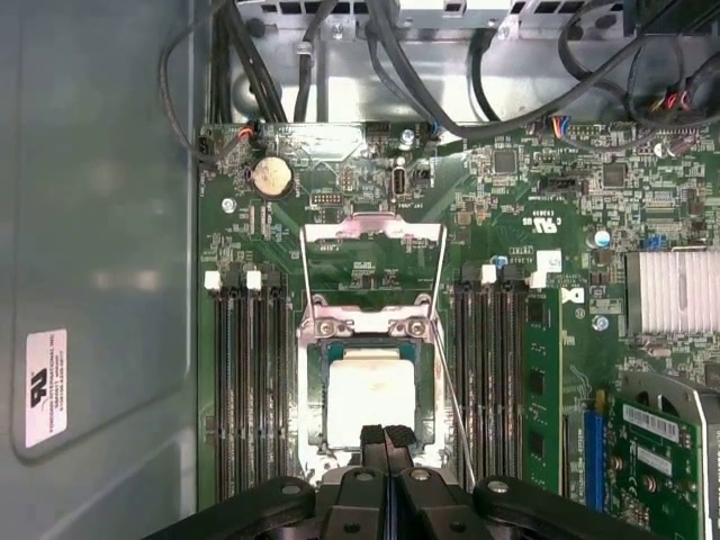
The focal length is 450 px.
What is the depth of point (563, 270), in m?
0.234
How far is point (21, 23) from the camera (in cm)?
11.7
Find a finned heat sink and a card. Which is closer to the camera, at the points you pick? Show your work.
Finned heat sink: pixel (674, 293), depth ≈ 22.5 cm
Card: pixel (647, 451), depth ≈ 18.7 cm
Depths: 18.7 < 22.5
Closer: card
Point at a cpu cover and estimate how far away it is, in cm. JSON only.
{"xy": [371, 231], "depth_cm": 23.4}
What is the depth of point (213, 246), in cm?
23.5
